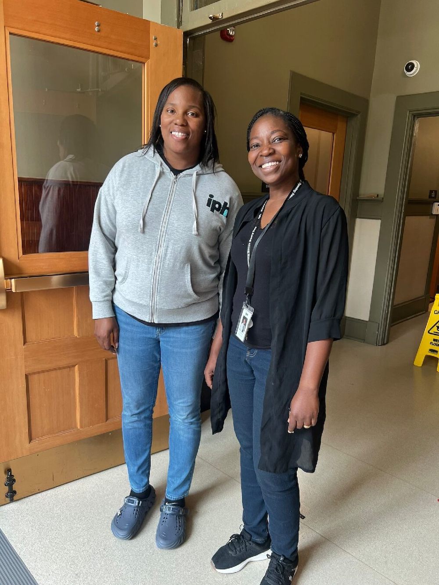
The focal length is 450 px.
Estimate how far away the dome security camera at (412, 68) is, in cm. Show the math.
Opposite edges: (411, 60), (411, 77)
Physical span ~ 13.8 cm
Apparent span = 77 - 60 = 17 px
Depth = focal length * physical span / apparent span = 450 * 13.8 / 17 = 365.3 cm
